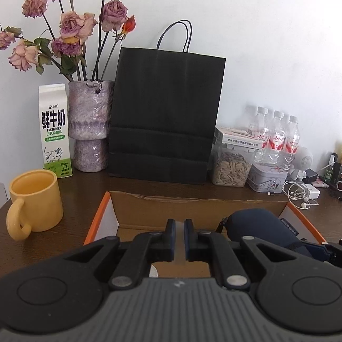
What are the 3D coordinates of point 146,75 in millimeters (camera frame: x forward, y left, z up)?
(417, 58, 223)

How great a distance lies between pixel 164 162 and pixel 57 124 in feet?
0.918

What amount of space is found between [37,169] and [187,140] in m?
0.550

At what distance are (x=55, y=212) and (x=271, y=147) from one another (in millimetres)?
585

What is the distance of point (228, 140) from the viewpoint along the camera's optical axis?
0.409 meters

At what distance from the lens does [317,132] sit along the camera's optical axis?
0.577m

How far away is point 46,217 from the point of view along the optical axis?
273 mm

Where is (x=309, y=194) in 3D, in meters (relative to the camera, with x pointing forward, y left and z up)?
(0.485, -0.417, -0.068)

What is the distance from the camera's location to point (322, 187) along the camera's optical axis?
1.939 ft

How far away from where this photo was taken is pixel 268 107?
545 millimetres

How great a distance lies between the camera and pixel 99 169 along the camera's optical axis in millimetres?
510

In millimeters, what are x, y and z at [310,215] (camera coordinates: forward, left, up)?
(411, -364, -116)

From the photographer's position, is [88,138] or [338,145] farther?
[338,145]

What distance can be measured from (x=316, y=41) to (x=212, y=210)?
70.6 cm

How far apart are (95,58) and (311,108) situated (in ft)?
2.355

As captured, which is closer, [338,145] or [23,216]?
[23,216]

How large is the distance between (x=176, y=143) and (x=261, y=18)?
1.601 feet

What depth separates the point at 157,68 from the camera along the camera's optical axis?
1.353 feet

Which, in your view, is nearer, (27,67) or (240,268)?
(240,268)

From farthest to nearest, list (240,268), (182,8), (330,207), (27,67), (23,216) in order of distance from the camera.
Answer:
(330,207) → (182,8) → (27,67) → (23,216) → (240,268)

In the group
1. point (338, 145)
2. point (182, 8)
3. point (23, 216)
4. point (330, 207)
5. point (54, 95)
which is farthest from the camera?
point (338, 145)

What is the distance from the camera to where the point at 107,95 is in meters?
0.438

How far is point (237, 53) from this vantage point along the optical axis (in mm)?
479
